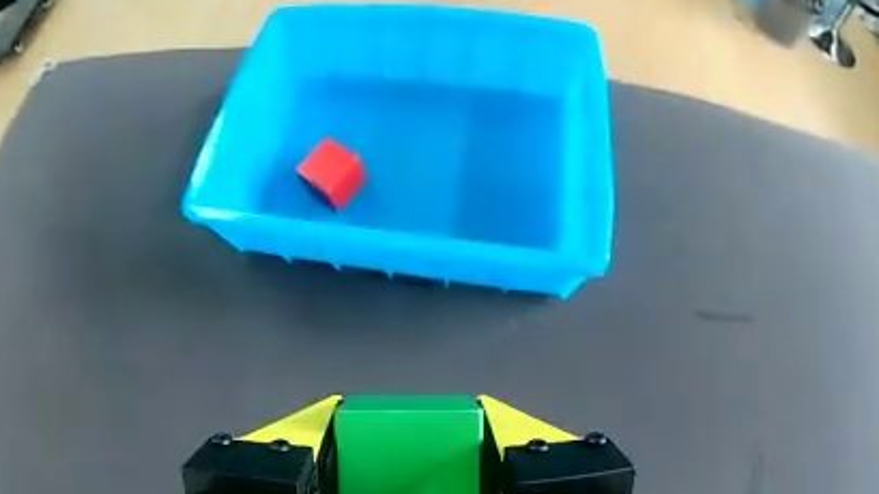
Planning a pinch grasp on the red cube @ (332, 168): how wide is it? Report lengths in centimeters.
Around 4 centimeters.
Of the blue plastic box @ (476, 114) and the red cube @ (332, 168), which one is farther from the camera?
The blue plastic box.
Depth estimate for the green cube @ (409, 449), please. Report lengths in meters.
Around 0.09 meters.
